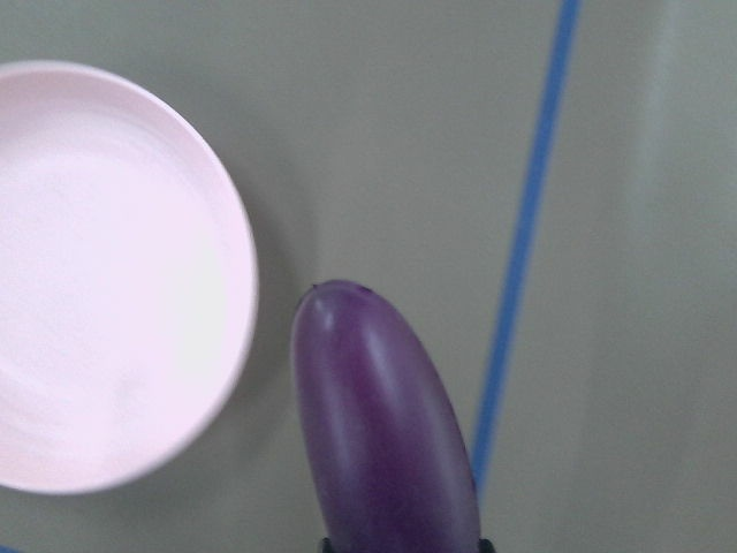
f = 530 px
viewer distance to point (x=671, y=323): 28.4 cm
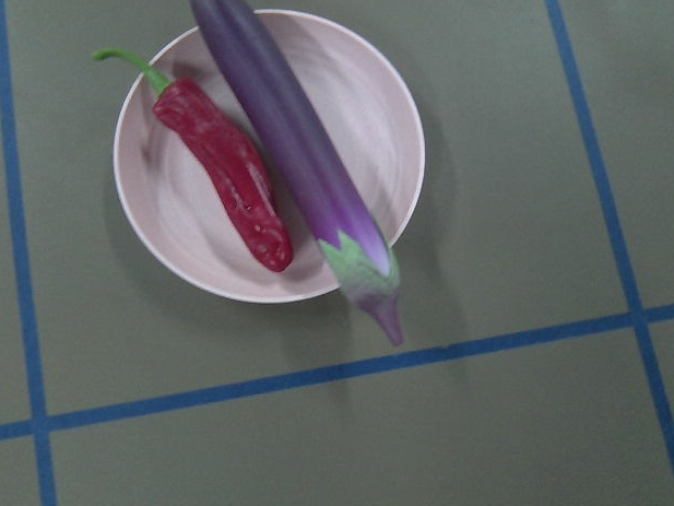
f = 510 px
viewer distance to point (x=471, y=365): 33.6 cm
